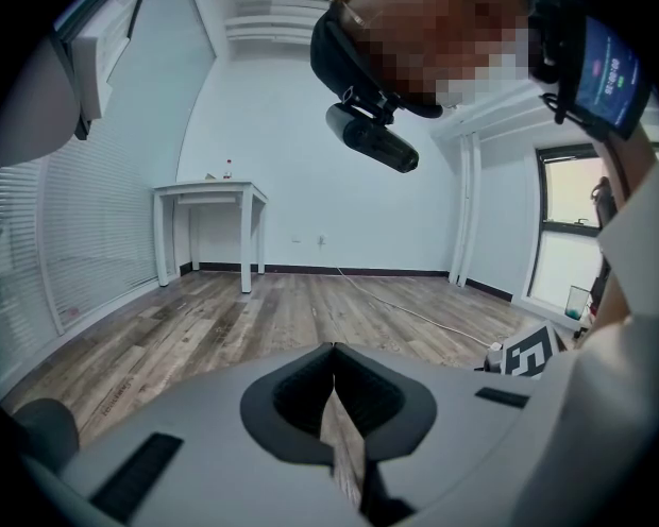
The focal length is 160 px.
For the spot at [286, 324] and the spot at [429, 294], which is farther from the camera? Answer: spot at [429, 294]
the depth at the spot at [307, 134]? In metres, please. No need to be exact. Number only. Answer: 1.4
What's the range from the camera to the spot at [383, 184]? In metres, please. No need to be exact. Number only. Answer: 1.6
